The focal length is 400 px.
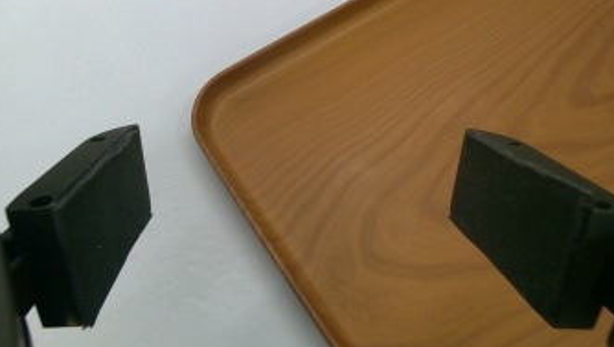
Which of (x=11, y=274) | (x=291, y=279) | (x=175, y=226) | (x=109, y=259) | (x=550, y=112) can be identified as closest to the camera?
(x=11, y=274)

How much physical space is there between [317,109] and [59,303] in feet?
0.559

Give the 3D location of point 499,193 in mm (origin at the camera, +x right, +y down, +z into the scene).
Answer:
(43, 4, 93)

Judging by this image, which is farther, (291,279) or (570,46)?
(570,46)

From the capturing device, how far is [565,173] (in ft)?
0.270

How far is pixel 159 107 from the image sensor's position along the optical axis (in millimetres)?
226

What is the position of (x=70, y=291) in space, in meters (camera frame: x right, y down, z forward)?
(-0.044, 0.022, 0.071)

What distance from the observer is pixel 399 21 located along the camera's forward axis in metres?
0.249

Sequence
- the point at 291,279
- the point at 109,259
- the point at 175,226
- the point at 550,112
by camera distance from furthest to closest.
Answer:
1. the point at 550,112
2. the point at 175,226
3. the point at 291,279
4. the point at 109,259

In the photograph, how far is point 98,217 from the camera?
8.0cm

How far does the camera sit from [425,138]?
0.214 metres

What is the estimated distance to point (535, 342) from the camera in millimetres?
174

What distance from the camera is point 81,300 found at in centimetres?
7.3

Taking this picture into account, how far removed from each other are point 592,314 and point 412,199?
121 millimetres

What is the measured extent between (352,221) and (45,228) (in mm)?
146

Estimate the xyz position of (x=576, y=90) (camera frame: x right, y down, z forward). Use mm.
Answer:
(145, -45, 225)

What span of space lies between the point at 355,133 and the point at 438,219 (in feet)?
0.197

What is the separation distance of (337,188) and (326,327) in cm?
6.6

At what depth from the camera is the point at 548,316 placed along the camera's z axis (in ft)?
0.267

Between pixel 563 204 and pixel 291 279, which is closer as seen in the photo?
pixel 563 204

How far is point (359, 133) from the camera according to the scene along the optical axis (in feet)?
0.708

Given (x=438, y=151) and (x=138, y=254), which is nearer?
(x=138, y=254)

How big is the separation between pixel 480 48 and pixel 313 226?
0.480ft
